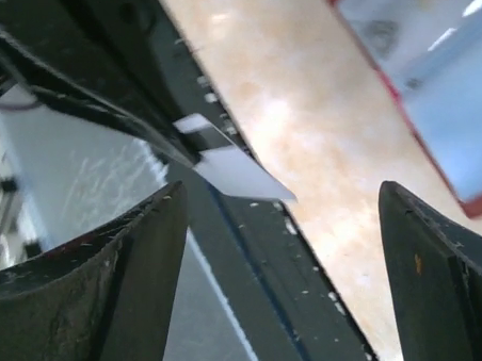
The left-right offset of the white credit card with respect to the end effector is 1.1 inches left.
